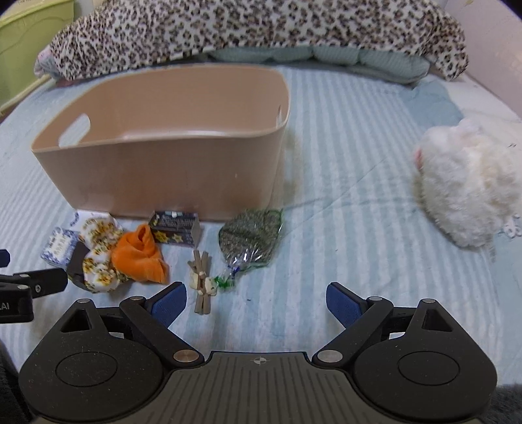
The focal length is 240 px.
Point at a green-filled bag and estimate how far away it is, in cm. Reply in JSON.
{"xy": [251, 241], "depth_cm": 21.9}
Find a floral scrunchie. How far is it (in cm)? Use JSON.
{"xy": [99, 251], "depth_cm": 18.4}
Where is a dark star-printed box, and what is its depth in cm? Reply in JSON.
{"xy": [176, 228], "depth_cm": 22.1}
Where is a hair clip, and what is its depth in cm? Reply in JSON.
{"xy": [202, 280], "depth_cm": 20.6}
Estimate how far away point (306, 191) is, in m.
0.282
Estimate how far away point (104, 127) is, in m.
0.311
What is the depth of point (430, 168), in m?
0.221
